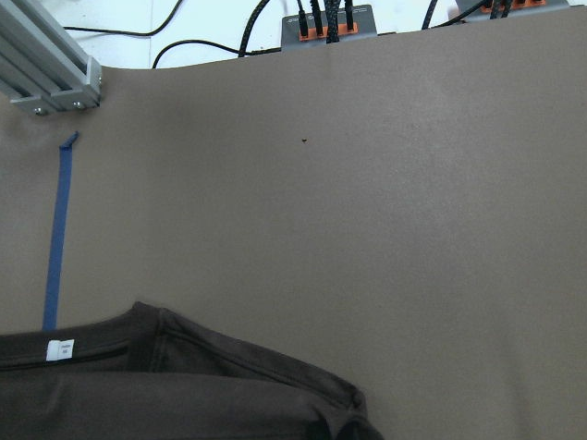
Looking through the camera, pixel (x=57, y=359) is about 28.7 cm away.
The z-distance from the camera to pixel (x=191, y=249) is 29.6 cm.
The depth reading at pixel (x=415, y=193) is 28.6 cm.
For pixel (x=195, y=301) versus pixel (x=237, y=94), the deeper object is pixel (x=237, y=94).
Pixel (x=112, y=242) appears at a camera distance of 30.7 cm.
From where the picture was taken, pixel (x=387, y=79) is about 31.4 cm away.
